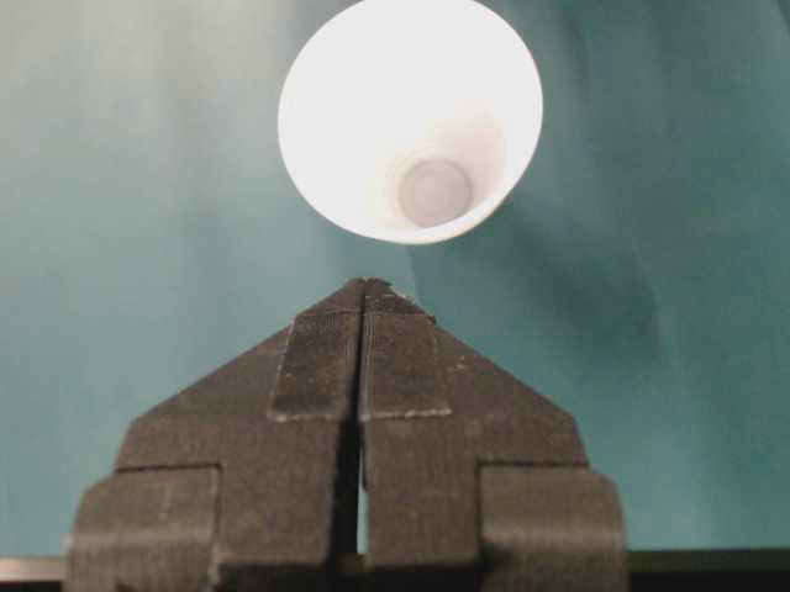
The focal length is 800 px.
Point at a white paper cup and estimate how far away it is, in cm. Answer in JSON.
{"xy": [412, 98], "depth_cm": 28.9}
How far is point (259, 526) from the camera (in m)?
0.08
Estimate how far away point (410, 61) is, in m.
0.27
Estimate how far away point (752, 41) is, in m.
0.30
